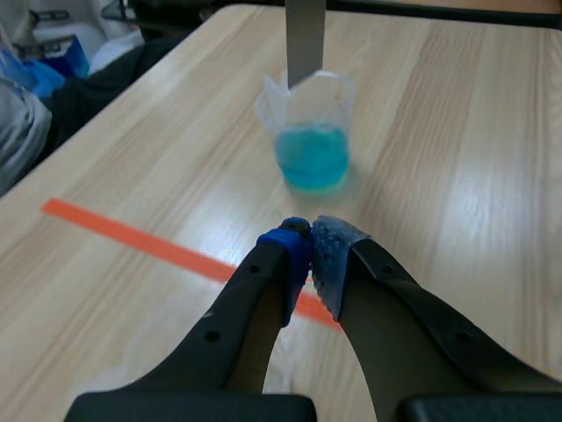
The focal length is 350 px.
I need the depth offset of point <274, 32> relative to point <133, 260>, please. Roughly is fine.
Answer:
About 0.26 meters
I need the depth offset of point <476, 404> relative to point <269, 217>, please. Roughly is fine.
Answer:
About -0.30 meters
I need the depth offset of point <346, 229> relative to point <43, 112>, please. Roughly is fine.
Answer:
About -0.60 meters
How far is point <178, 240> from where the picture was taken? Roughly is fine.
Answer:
About 0.34 meters
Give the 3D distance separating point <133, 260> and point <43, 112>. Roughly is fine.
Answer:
About 0.59 meters
